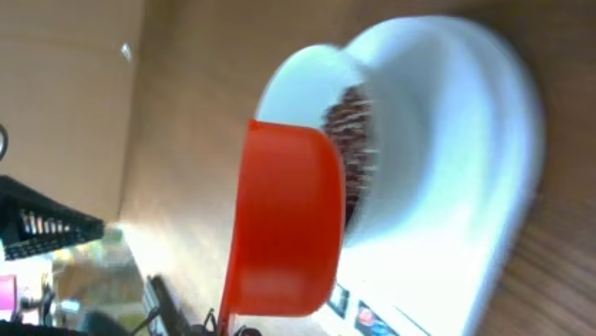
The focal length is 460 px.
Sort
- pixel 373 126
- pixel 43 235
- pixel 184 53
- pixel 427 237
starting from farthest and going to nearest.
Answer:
pixel 184 53 > pixel 43 235 > pixel 427 237 > pixel 373 126

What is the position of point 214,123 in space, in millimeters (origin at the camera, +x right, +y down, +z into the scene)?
(-109, -57, 588)

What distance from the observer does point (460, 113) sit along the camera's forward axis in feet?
0.768

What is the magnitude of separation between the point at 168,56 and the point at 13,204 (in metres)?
0.535

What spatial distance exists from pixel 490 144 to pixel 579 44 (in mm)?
62

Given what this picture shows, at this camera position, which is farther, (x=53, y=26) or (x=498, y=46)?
(x=53, y=26)

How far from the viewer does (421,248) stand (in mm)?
253

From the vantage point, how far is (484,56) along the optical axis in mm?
239

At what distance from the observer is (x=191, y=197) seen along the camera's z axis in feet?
2.120

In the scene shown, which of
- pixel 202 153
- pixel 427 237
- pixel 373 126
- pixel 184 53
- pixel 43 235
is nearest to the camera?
pixel 373 126

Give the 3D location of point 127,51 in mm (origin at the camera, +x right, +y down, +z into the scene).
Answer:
(-369, -251, 962)

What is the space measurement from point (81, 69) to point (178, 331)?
1.981 ft

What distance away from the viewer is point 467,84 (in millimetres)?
232

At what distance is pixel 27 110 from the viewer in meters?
0.909

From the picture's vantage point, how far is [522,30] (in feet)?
0.838

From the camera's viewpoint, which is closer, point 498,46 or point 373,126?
point 373,126

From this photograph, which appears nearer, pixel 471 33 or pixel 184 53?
pixel 471 33

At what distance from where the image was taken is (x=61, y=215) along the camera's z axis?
30.6 centimetres

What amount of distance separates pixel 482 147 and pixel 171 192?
1.893ft

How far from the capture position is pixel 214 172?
1.901 feet

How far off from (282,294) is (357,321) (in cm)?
20.3

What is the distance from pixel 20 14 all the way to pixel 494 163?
93.0 cm

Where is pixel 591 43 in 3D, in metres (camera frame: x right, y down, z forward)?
(0.130, -0.056, 0.229)
